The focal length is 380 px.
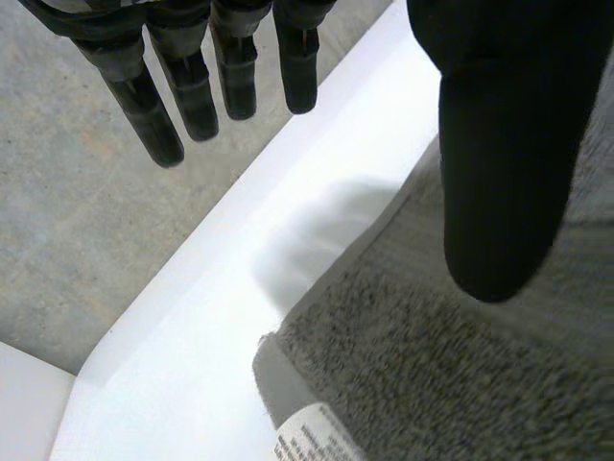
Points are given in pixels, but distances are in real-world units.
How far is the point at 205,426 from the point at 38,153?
1.285 feet

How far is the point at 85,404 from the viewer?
371 millimetres

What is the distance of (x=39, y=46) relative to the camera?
0.403 meters

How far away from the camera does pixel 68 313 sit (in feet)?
1.559

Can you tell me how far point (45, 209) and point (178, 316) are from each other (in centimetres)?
24.5

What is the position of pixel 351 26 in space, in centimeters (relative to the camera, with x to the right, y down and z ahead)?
(6.1, -28.9, 52.3)

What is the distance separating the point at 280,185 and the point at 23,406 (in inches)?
13.76

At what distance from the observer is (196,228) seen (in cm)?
50.6

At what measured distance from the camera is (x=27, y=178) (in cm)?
42.6

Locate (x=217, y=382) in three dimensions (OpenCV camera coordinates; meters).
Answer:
(-0.052, 0.086, 0.216)

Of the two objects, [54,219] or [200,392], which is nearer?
[200,392]

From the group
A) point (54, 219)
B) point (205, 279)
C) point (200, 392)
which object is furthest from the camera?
point (54, 219)

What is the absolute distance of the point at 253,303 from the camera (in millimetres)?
246

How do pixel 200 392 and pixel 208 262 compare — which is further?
pixel 208 262

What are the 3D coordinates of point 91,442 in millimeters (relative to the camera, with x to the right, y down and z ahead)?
(-173, 167, 298)

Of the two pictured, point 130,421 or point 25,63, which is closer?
point 130,421

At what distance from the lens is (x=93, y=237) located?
46.6 centimetres

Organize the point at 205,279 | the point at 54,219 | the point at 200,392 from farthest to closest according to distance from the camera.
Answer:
the point at 54,219
the point at 205,279
the point at 200,392

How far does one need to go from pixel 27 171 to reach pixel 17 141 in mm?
33

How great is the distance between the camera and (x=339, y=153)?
1.033ft

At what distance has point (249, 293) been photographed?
0.853 ft

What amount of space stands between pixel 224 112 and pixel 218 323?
0.315 m

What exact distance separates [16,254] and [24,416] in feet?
0.595
